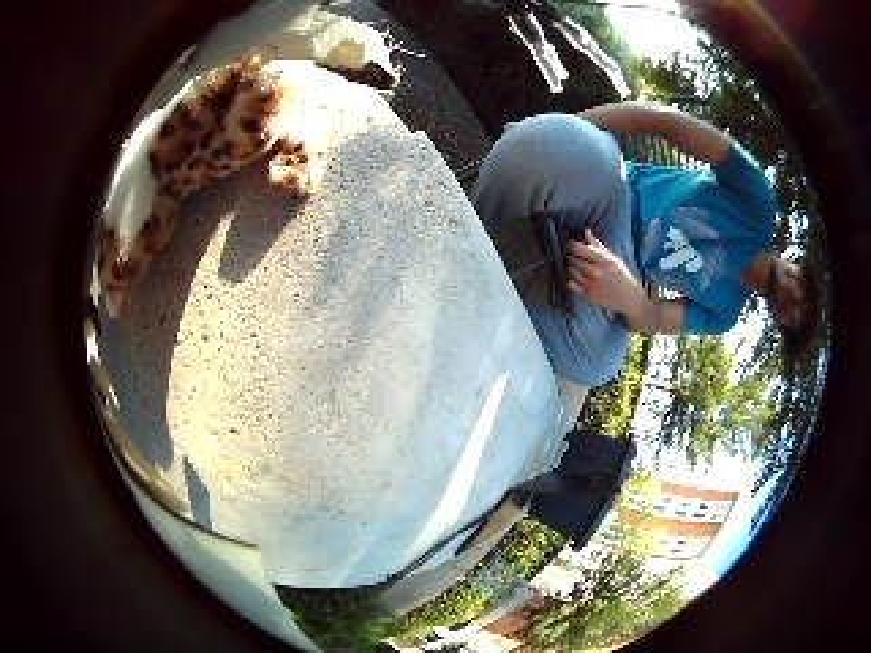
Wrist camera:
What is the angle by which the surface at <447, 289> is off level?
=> 0 degrees
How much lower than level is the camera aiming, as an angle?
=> 50 degrees
